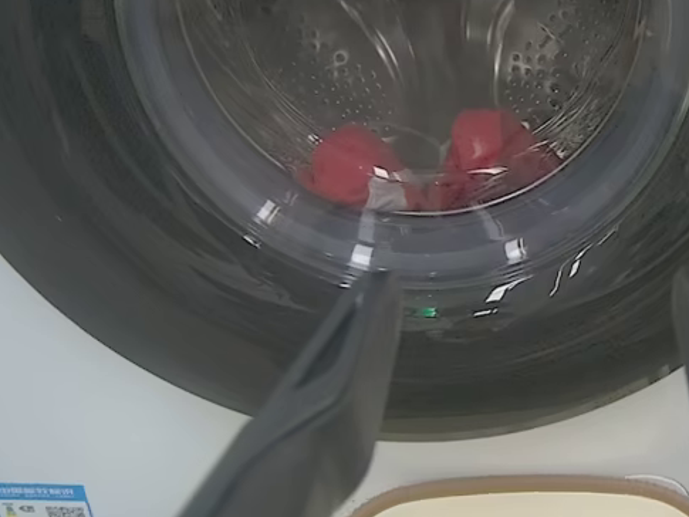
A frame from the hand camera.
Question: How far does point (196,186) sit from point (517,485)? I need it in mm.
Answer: approximately 324 mm

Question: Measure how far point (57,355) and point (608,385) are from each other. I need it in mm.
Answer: approximately 353 mm

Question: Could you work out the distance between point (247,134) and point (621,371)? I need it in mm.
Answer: approximately 288 mm

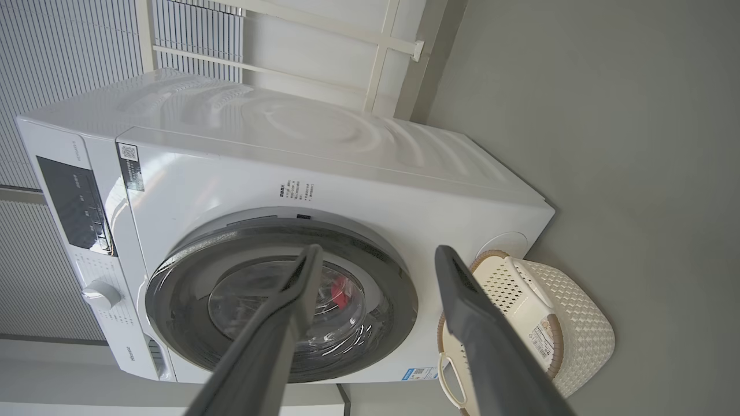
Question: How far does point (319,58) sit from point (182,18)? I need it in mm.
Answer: approximately 583 mm

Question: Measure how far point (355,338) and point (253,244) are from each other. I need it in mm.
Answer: approximately 344 mm

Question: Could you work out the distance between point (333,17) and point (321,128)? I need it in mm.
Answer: approximately 908 mm

